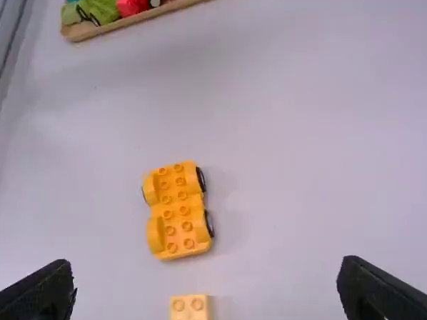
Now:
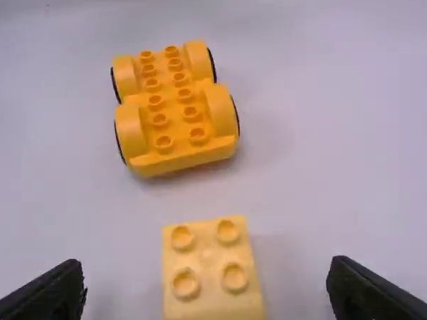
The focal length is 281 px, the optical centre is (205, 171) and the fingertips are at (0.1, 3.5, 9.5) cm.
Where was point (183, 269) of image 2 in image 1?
out of view
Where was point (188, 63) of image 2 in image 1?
[186, 182]
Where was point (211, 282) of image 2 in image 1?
out of view
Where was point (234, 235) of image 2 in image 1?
[199, 305]
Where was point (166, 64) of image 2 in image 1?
[174, 182]
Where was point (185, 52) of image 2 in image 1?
[184, 172]
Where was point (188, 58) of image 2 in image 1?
[186, 178]
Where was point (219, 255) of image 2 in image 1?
[193, 314]
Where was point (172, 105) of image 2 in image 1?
[176, 217]
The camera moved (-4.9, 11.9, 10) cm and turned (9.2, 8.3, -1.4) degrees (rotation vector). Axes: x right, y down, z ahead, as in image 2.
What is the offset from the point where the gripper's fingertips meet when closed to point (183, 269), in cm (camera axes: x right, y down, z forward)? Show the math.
Match in image 1: out of view, so can't triangulate
Estimated depth: about 9.7 cm
Right of the camera = (x - centre x) * depth / focal length = (183 - 205) * 9.7 / 281 = -0.8 cm
Down from the camera = (y - centre y) * depth / focal length = (269 - 171) * 9.7 / 281 = 3.4 cm
Offset = (right, down, depth) - fingertips = (-0.8, 3.4, 9.7) - (0.1, 3.5, 9.5) = (-0.9, -0.1, 0.2) cm
Between the fingers? yes
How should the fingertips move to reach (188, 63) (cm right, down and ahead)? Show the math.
Match in image 1: (186, 182)
Lens distortion: small
Corrected for the turn = (186, 182) rotated by (-9.2, -8.3, 1.4) degrees = (143, 228)
Shift in y = 228 - 63 = 165 px
Pixels from centre = 228 - 171 = 57 px
Depth = (focal length * move down - pixels from centre * move ahead) / shift = (281 * 11.9 - 57 * 10) / 165 = (3343.9 - 570) / 165 = 2773.9 / 165 = 16.8 cm
Right of the camera = (x - centre x) * depth / focal length = (188 - 205) * 16.8 / 281 = -1.0 cm
Down from the camera = (y - centre y) * depth / focal length = (63 - 171) * 16.8 / 281 = -6.5 cm
Offset = (right, down, depth) - fingertips = (-1.0, -6.5, 16.8) - (0.1, 3.5, 9.5) = (-1.1, -10.0, 7.3) cm
Between the fingers? no
